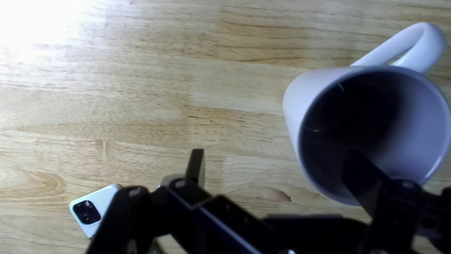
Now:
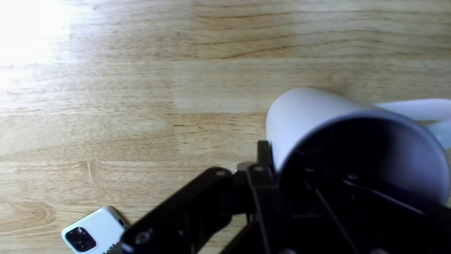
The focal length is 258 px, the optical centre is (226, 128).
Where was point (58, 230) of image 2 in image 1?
[66, 202]
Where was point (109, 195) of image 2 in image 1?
[119, 174]
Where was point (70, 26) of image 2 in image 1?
[107, 16]
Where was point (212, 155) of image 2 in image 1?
[219, 147]
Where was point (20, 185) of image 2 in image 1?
[37, 155]
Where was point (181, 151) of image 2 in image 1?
[191, 141]
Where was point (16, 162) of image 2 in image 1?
[36, 134]
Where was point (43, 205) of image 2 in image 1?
[56, 176]
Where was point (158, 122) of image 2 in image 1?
[174, 111]
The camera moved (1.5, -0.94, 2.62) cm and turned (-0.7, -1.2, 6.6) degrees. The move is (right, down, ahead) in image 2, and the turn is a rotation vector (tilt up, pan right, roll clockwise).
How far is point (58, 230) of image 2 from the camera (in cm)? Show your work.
In image 1: (66, 202)
Lens distortion: small
With the camera's turn undone = (66, 202) rotated by (0.7, 1.2, -6.6) degrees = (83, 215)
Shift in x = 83 − 58 = 25 px
Pixels from centre = 83 − 226 = -143 px
Depth = (focal length × move right − pixels from centre × move ahead) / shift = (258 × 1.5 − (-143) × 2.62) / 25 = (387 − (-374.66)) / 25 = 761.66 / 25 = 30.5 cm
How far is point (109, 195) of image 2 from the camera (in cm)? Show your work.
In image 1: (119, 174)
Lens distortion: small
With the camera's turn undone = (119, 174) rotated by (0.7, 1.2, -6.6) degrees = (131, 182)
Shift in x = 131 − 109 = 22 px
Pixels from centre = 131 − 226 = -95 px
Depth = (focal length × move right − pixels from centre × move ahead) / shift = (258 × 1.5 − (-95) × 2.62) / 22 = (387 − (-248.9)) / 22 = 635.9 / 22 = 28.9 cm
